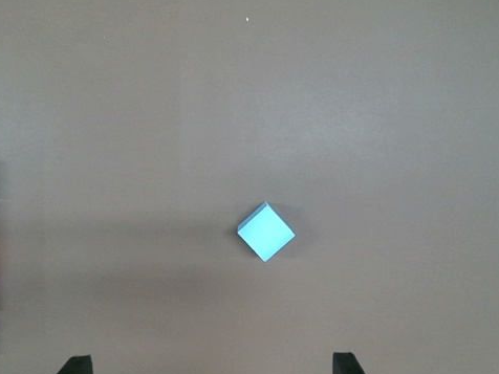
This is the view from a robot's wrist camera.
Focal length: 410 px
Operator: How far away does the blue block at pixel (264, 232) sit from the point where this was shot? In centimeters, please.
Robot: ~59.1 centimeters.
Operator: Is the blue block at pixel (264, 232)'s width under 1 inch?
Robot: No.
